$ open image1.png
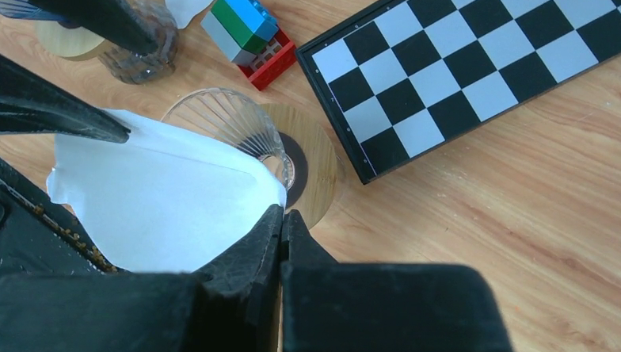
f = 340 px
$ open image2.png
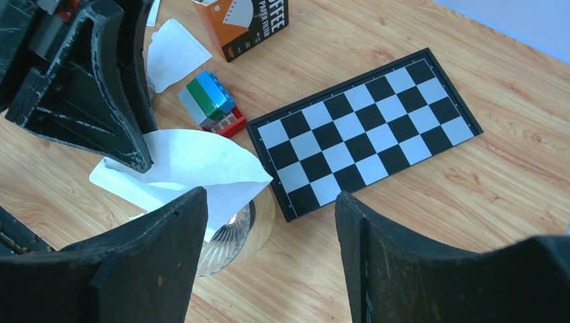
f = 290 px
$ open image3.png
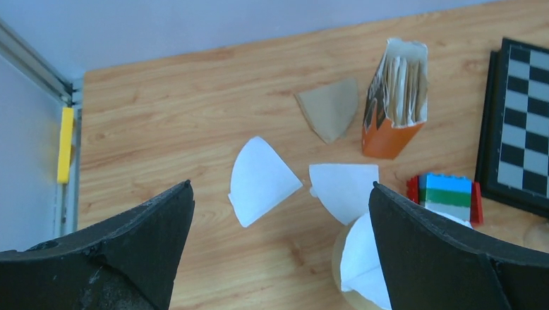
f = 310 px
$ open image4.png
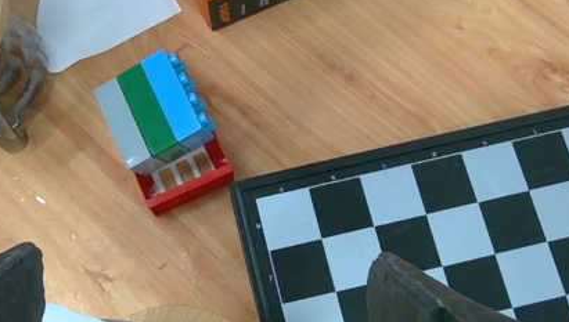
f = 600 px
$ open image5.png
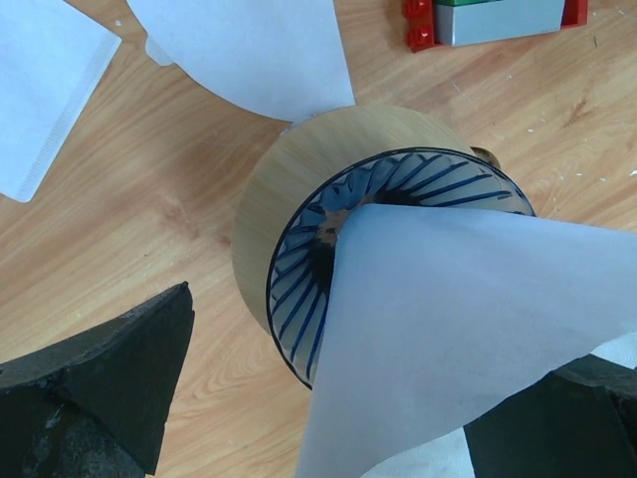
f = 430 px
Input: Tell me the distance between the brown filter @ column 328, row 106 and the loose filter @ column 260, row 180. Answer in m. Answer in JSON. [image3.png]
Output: {"value_m": 0.183}
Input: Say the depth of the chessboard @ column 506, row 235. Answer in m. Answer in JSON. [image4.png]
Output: {"value_m": 0.402}
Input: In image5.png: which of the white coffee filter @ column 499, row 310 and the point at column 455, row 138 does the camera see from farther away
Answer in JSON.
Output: {"value": "point at column 455, row 138"}
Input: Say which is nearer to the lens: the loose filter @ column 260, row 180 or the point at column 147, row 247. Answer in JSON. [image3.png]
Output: {"value": "point at column 147, row 247"}
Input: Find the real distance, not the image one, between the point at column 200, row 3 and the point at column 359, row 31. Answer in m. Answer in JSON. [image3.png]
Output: {"value_m": 0.318}
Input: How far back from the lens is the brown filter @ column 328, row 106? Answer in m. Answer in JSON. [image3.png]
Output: {"value_m": 0.548}
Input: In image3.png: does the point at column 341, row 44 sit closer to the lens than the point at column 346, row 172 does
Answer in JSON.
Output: {"value": false}
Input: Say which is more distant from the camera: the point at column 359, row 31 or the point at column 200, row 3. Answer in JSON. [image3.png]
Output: {"value": "point at column 359, row 31"}
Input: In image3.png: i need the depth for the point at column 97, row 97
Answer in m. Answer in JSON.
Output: {"value_m": 0.574}
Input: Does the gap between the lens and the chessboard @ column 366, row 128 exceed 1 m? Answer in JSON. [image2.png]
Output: {"value": false}
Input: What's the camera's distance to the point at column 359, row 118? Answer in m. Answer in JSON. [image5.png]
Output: {"value_m": 0.170}
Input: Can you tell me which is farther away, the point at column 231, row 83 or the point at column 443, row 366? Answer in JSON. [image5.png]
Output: {"value": "point at column 231, row 83"}
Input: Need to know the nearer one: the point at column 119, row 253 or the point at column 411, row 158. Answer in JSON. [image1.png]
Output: {"value": "point at column 119, row 253"}
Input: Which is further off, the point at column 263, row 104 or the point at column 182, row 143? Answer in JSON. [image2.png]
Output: {"value": "point at column 263, row 104"}
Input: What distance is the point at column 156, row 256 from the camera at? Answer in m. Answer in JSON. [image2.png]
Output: {"value_m": 0.090}
